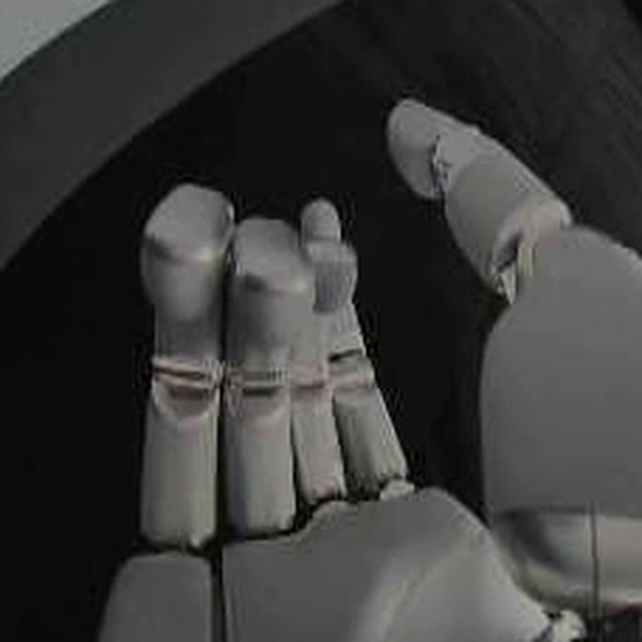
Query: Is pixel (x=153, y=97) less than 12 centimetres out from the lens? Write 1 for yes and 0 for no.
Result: 0
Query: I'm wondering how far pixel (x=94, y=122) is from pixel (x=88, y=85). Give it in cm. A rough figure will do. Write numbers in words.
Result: three centimetres
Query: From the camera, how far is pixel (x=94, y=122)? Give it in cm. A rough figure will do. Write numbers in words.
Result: twenty-three centimetres
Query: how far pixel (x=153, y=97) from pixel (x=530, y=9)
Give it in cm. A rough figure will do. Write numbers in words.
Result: one hundred fifty centimetres
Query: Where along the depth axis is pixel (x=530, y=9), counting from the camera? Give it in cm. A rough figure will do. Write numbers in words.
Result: one hundred eleven centimetres
